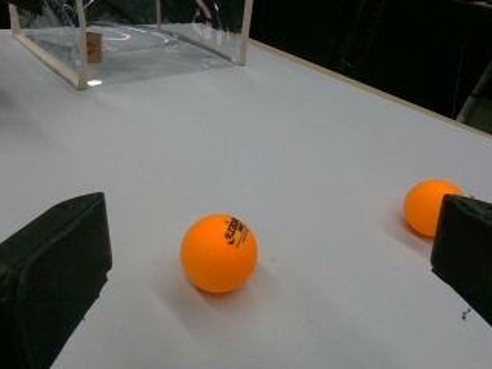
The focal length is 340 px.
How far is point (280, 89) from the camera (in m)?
0.45
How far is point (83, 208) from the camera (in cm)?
7.7
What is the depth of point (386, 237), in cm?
24.0
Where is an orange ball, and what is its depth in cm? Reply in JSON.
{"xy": [219, 242], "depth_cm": 15.9}
